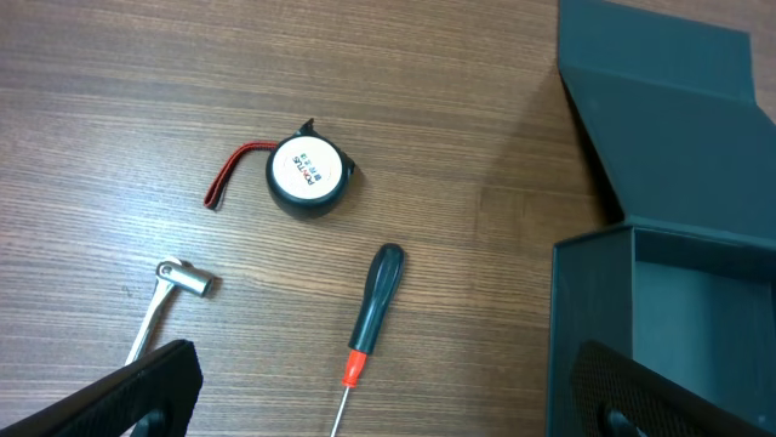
Q1. how far is the hand from the screwdriver at 383,277 at the finger tips
A1. about 172 millimeters

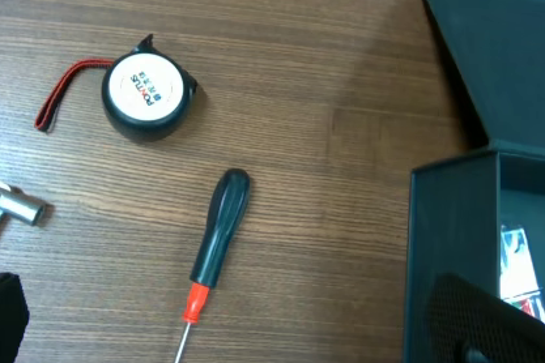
Q2. how far is the hand from the round black tape measure at 148,88 at the finger tips
A2. about 181 millimeters

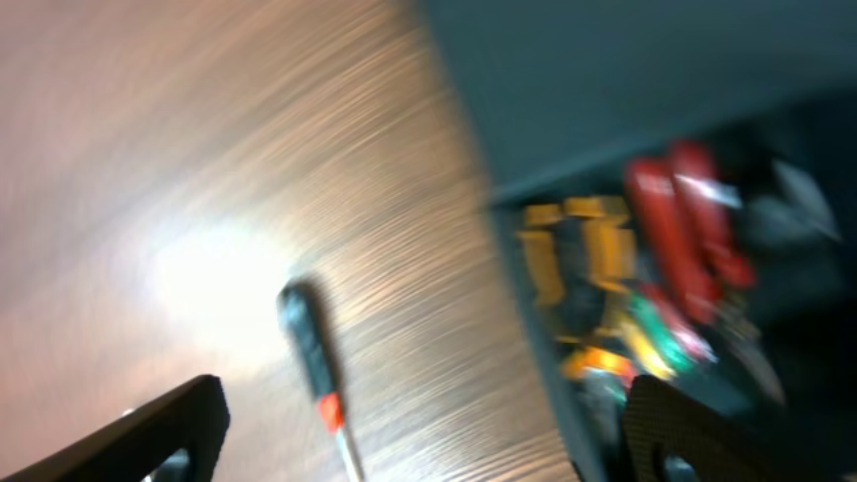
Q3. how far is the hand from the screwdriver at 299,315 at the finger tips
A3. about 194 millimeters

